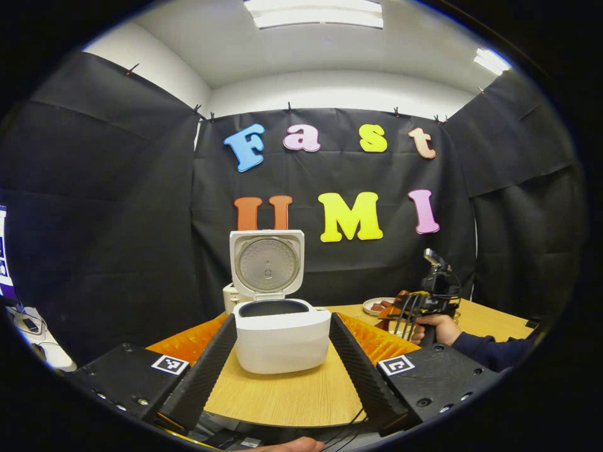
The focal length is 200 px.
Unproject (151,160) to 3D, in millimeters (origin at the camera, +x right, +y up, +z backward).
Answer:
(-725, 374, -729)

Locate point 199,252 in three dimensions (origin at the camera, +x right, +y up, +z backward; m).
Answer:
(-0.564, -0.167, -1.000)

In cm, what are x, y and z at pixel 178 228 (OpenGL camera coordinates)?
(-63.1, -1.3, -89.6)

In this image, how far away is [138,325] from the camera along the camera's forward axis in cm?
55.2

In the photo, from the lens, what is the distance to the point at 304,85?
1337mm

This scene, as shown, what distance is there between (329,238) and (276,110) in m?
1.007

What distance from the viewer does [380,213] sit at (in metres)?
1.017

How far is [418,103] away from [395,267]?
1469 mm

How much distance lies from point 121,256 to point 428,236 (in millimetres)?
1514

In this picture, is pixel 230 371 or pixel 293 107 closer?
pixel 230 371

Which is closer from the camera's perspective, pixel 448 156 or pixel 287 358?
pixel 287 358

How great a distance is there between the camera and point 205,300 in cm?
96.9

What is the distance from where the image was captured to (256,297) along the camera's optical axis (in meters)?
0.609

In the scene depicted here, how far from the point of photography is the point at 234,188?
3.478 feet

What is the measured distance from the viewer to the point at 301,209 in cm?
104.1

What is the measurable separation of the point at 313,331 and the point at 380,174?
993mm

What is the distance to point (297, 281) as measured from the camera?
641 millimetres

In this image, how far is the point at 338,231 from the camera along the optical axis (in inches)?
39.90

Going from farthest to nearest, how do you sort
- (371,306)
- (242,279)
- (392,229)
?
(392,229) → (371,306) → (242,279)

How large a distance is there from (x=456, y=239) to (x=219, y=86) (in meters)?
2.434

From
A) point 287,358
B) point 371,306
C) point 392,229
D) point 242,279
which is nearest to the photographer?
point 287,358

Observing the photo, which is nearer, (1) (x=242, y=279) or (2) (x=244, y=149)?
(1) (x=242, y=279)

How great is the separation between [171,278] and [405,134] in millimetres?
1653
